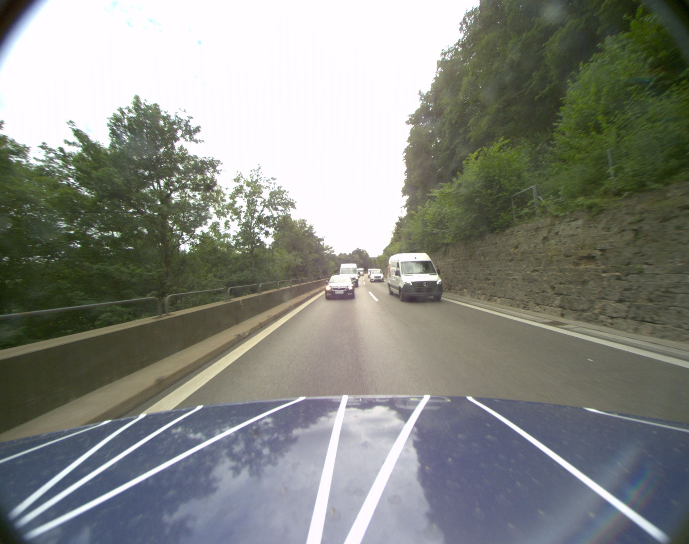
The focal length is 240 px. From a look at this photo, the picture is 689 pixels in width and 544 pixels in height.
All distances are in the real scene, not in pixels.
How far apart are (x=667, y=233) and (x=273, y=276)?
25077 millimetres

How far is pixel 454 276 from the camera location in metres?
14.6

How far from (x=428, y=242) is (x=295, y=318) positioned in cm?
1427

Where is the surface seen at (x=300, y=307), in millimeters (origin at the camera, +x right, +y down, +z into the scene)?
(-2249, 1645, 12077)

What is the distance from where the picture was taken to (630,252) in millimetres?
5540

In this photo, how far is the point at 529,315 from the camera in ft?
26.0

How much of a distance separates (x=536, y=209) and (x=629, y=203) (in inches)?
132

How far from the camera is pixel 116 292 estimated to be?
40.3ft

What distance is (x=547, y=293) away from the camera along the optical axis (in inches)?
297

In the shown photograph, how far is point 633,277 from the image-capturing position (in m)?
5.37

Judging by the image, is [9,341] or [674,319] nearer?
[674,319]

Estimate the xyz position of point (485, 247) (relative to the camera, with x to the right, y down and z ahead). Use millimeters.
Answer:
(6819, -1312, 11812)

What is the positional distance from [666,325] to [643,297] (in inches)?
26.5

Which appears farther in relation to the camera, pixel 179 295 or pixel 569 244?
pixel 179 295

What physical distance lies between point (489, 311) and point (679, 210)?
17.3 ft

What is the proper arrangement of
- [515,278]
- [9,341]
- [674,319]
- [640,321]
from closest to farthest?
[674,319] → [640,321] → [9,341] → [515,278]

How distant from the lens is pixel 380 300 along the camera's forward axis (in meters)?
13.7

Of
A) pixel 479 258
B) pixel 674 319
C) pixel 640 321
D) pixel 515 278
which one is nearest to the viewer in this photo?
pixel 674 319

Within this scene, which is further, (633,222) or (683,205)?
(633,222)

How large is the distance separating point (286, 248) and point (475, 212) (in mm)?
32519

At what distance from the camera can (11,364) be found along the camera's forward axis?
2.72m

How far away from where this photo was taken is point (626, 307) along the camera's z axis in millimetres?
5313

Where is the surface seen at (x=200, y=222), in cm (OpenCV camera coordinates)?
(-763, -273, 1270)
